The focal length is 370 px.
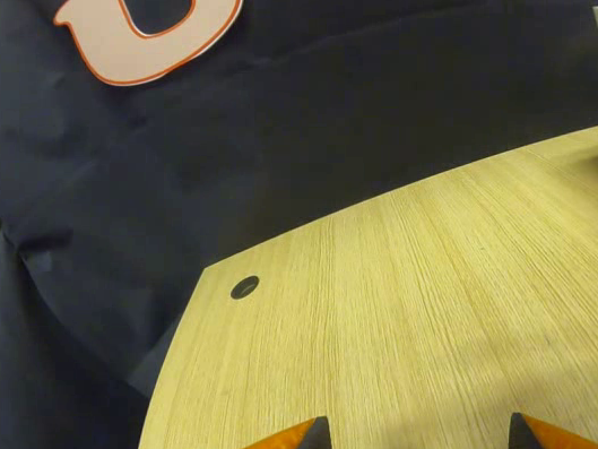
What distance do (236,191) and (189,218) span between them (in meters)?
0.089

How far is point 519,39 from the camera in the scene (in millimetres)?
357

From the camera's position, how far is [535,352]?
0.660 feet

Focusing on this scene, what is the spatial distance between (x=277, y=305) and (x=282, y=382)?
121mm

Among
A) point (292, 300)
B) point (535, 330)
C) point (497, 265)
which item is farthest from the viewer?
point (292, 300)

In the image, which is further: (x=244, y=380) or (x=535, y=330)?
(x=244, y=380)

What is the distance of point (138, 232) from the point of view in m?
0.522

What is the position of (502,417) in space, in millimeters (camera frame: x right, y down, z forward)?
(125, 145, 174)

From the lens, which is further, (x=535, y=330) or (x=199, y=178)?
(x=199, y=178)

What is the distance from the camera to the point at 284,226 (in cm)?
53.6

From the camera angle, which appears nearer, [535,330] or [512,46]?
[535,330]

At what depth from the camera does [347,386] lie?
26.9 centimetres

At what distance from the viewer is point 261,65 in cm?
40.3

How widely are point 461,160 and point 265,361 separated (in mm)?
397

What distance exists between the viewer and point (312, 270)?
0.438m

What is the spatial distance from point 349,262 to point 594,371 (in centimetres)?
29.5

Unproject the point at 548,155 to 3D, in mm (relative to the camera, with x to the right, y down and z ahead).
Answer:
(334, -123, 402)

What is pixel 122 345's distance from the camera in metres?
0.524

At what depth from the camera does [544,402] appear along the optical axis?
0.165 metres

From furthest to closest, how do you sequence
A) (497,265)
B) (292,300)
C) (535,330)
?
(292,300) > (497,265) > (535,330)

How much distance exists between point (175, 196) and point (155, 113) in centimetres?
13.6

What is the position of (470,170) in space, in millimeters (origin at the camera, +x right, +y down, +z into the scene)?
(234, -92, 456)

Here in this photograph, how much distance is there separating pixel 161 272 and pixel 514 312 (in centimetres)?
50.5
